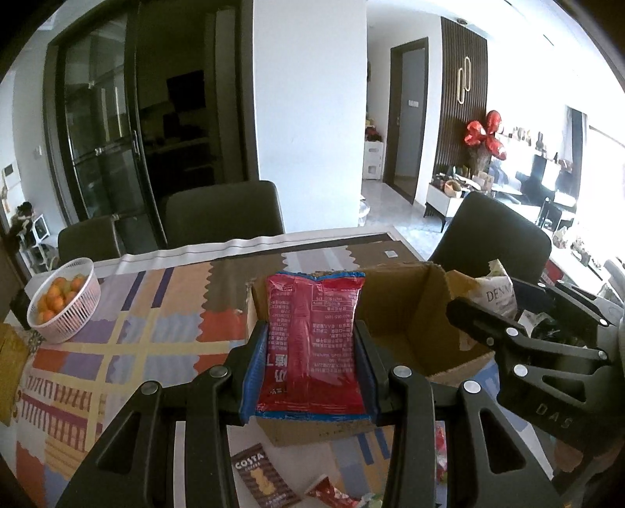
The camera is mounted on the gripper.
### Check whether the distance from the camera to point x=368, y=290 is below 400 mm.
yep

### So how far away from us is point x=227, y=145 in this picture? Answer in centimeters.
~127.6 cm

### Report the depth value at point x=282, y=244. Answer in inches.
~23.6 in

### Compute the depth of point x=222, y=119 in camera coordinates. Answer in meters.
~1.173 m

